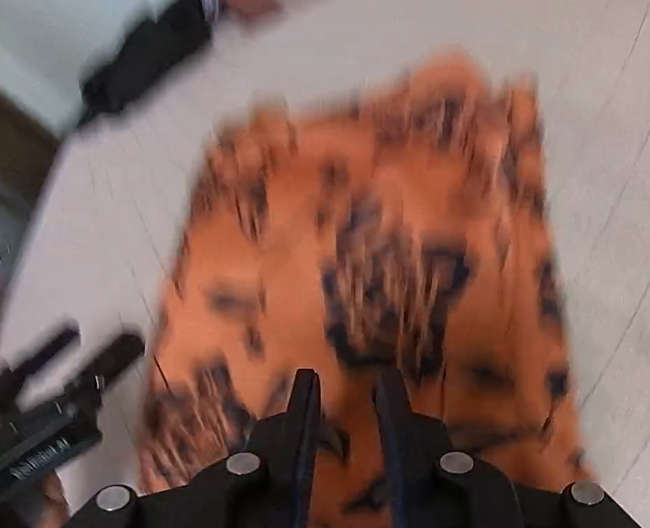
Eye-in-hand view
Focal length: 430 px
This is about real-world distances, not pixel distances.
What distance separates the point at (19, 83) from the point at (433, 436)? No need to be exact.
1428 millimeters.
What's the 3D distance the point at (11, 92) to the point at (127, 274)? No need to be exact.
1100 millimeters.
I'd like the distance from the camera to the point at (433, 436). No need to be exact.
83 millimeters.
What's the camera's distance to the point at (118, 223)? No need to be exact.
418 millimeters.
Checking: how far is the point at (127, 274) from my camera right now? No need to be exact.
362 millimeters.
distance camera the point at (11, 92)
No need to be exact.
958 millimeters.
For the point at (19, 83) and the point at (82, 262), which is farther from the camera?
The point at (19, 83).
So how far away from us is the point at (1, 215) in this picture? No need to be exact.
928 millimeters.
